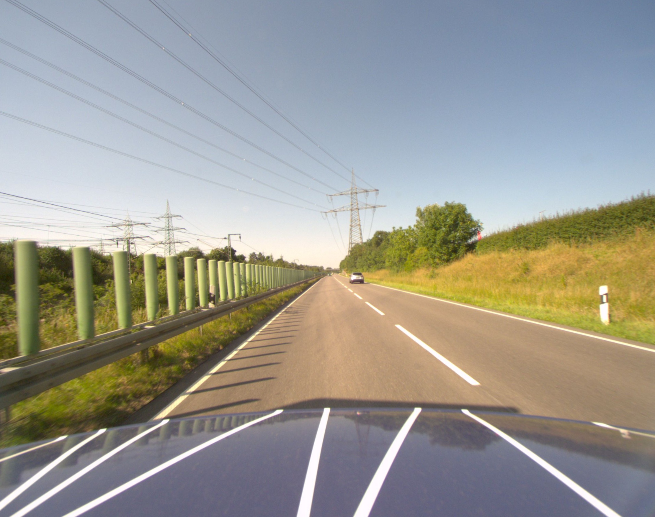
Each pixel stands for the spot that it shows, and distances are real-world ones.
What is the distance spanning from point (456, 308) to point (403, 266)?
29.1m

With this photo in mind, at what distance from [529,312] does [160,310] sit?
40.4 feet

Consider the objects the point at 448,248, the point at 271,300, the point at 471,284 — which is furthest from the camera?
the point at 448,248

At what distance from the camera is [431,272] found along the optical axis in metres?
26.5

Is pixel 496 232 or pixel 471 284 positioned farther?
pixel 496 232

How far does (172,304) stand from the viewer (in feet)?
17.5

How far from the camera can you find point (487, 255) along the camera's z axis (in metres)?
23.9

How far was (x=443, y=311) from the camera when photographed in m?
10.1

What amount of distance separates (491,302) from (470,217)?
18296 mm

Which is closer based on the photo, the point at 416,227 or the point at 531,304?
the point at 531,304

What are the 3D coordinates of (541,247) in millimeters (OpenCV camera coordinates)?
(14292, -712, 18101)

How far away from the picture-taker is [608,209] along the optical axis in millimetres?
14095

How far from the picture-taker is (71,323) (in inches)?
131

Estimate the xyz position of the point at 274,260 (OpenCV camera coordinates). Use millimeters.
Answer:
(-5599, 322, 28124)

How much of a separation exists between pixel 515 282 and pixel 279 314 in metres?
12.9

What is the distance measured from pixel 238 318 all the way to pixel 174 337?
4.35 meters

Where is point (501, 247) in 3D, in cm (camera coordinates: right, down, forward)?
(1452, -87, 2269)

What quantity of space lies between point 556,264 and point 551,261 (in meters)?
1.08

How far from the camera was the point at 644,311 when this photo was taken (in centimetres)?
720

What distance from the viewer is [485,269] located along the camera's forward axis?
61.9 feet

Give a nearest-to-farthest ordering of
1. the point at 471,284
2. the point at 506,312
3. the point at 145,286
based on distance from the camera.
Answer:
the point at 145,286
the point at 506,312
the point at 471,284

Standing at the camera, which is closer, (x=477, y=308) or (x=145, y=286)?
(x=145, y=286)

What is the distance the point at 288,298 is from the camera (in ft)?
54.9
